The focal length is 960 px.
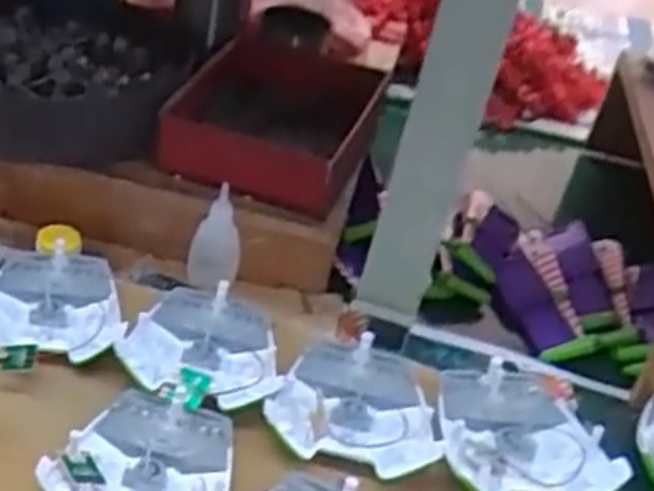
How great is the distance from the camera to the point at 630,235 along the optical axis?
39.65 inches

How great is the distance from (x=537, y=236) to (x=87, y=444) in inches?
17.44

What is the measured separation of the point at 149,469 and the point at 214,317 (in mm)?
143

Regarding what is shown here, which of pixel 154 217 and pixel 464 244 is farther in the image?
pixel 464 244

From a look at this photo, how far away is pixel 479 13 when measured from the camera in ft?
1.76

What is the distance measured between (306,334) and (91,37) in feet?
1.13

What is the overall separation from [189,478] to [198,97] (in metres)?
0.32

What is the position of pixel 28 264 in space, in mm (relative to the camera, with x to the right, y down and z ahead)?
(-201, 12, 627)

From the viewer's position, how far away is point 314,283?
0.69 m

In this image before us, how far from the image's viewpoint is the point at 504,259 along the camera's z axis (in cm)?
78.8

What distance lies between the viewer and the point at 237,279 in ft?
2.27

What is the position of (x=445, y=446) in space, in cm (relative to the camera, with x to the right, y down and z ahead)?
(6.6, 11.5, 55.7)

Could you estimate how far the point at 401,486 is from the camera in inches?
21.64

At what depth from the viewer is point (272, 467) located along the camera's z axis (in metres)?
0.55

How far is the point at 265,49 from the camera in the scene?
0.82m

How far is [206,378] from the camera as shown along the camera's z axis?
1.847ft

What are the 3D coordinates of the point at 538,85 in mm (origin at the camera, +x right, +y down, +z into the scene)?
(216, -165, 1071)

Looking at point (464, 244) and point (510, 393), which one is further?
point (464, 244)

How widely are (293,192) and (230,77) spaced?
0.497ft

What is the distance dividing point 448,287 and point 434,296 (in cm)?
1.3
